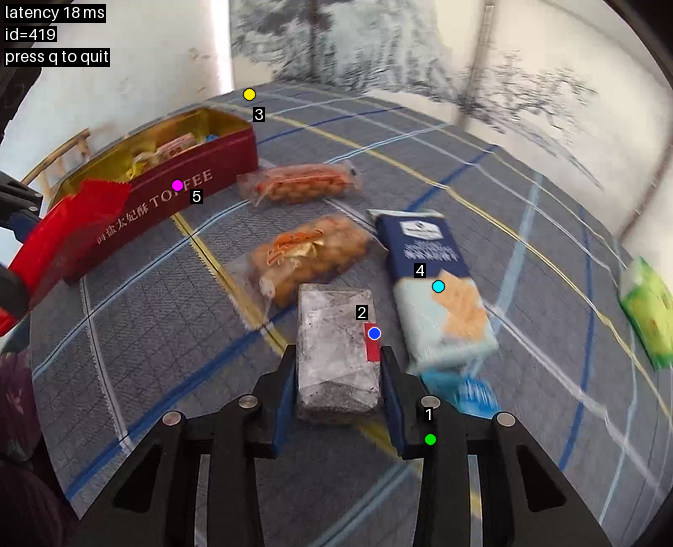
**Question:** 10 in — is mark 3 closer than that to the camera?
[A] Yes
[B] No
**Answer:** B

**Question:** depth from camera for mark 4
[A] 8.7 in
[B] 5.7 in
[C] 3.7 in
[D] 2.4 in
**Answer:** B

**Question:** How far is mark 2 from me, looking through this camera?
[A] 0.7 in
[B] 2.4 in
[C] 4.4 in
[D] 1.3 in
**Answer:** C

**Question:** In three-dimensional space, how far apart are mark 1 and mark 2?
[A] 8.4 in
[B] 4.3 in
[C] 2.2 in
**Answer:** C

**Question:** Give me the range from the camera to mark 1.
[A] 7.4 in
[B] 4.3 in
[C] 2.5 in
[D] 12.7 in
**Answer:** C

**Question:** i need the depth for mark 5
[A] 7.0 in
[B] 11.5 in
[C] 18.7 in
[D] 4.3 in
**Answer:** A

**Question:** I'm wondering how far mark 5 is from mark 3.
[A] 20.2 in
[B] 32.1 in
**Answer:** A

